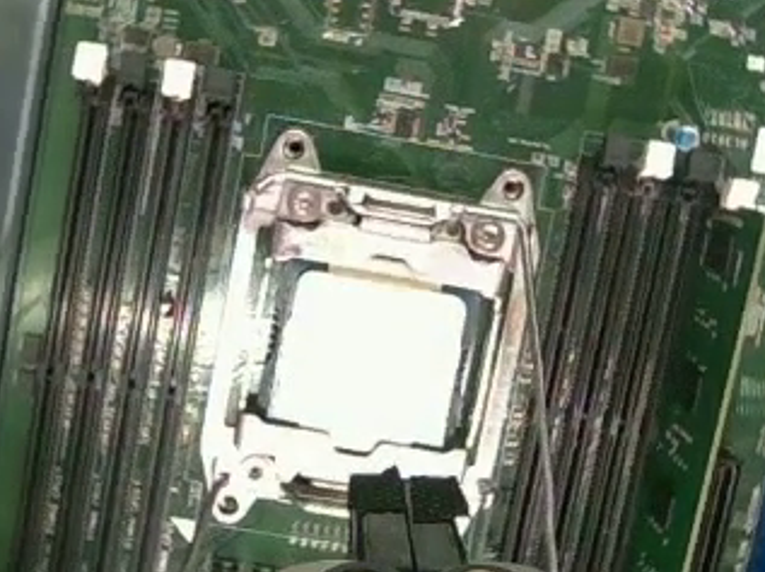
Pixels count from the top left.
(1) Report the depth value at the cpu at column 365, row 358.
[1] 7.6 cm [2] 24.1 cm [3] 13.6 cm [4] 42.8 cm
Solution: [2]
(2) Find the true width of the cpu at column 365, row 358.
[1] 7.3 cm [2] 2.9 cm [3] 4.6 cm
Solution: [3]
